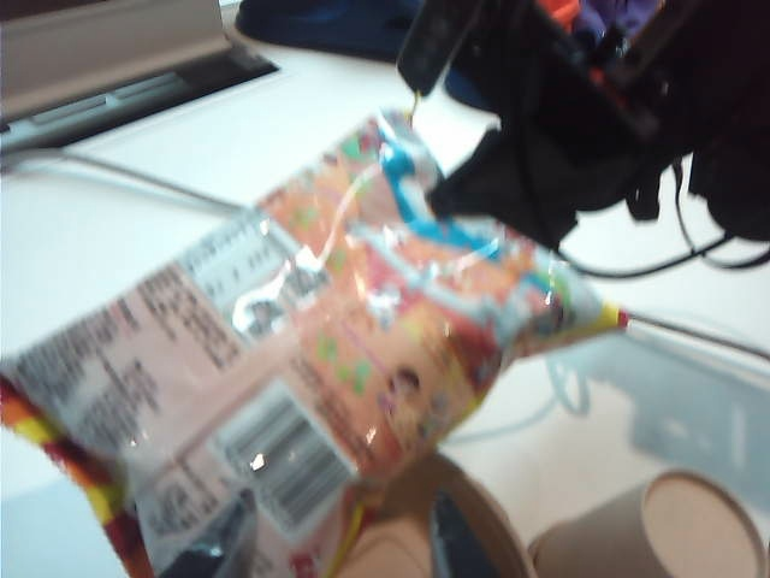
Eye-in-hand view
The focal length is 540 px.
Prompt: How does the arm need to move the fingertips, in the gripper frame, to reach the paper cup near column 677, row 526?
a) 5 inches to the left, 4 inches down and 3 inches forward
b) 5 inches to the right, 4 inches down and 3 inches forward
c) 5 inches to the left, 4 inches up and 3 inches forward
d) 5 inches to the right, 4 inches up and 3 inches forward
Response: b

